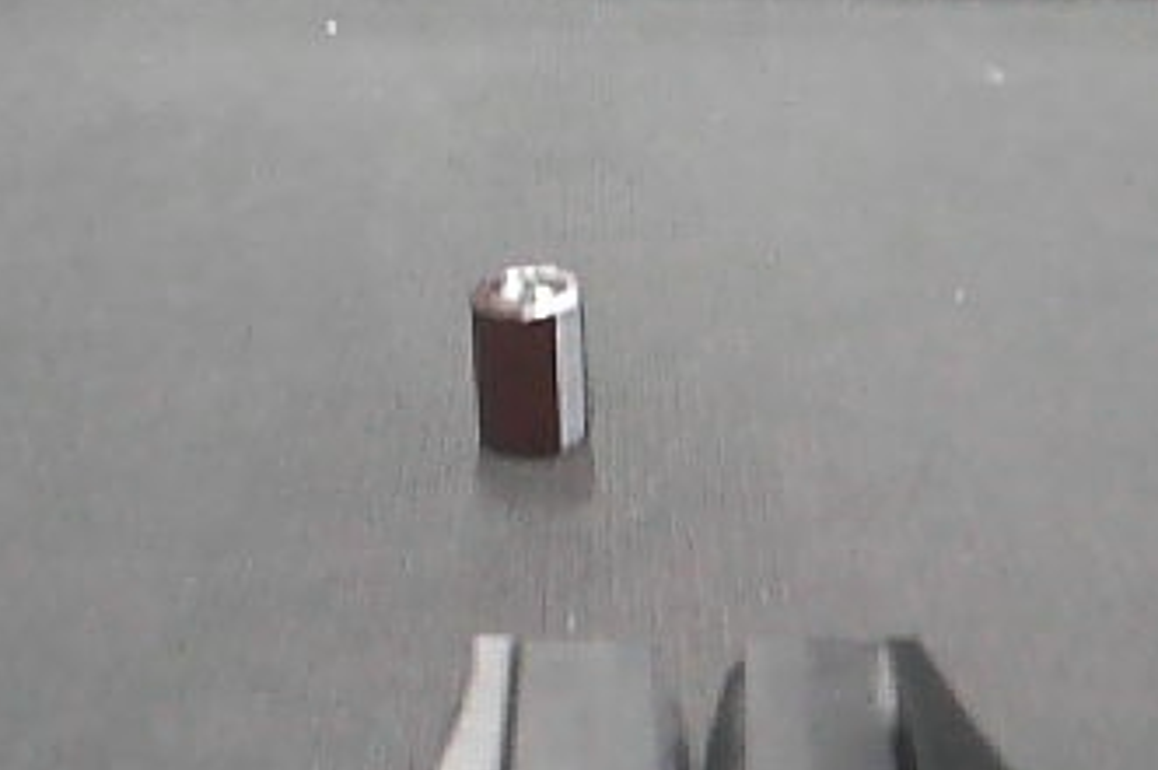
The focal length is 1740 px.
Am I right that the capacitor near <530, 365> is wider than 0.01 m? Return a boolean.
true
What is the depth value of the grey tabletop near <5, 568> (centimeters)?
43.4 cm
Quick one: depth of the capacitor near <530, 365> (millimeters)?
458 mm
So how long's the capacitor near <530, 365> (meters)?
0.053 m
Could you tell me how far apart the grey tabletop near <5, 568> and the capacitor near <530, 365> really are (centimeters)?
13.8 cm
